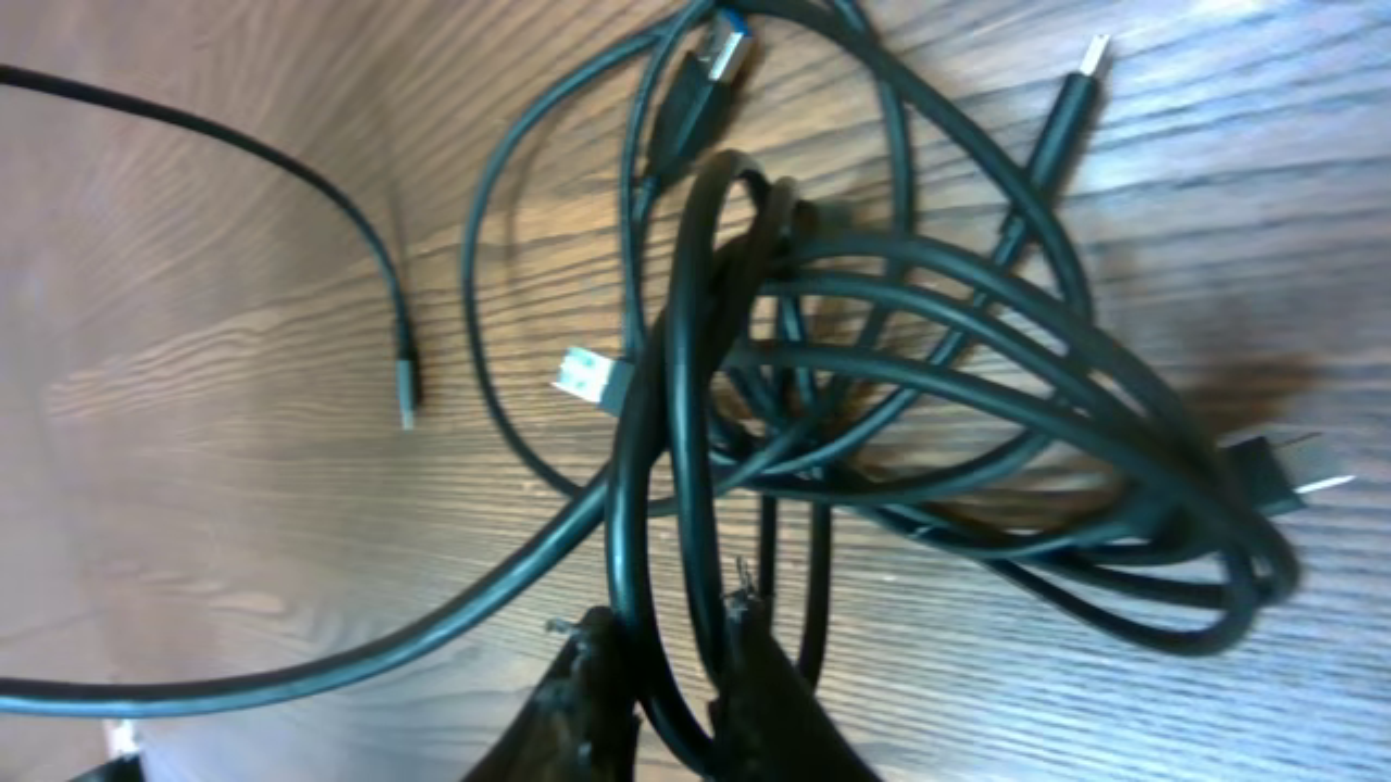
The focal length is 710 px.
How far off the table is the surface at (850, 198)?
Its height is 0.0 cm.
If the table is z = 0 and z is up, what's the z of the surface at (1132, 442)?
Its height is 4.5 cm.
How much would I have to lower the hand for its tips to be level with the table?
The tips are 9.0 cm up.
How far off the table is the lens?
It's 15.8 cm up.
